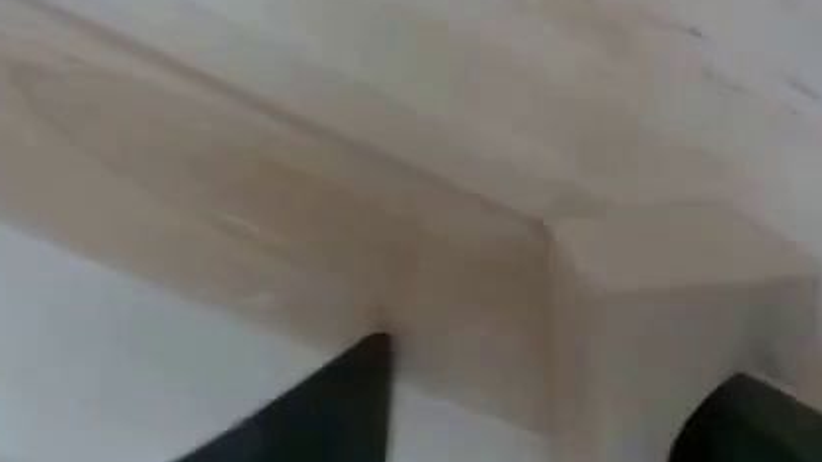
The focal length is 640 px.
Euclidean distance, fingertips → the pale wood block near x=668, y=352? approx 3 centimetres
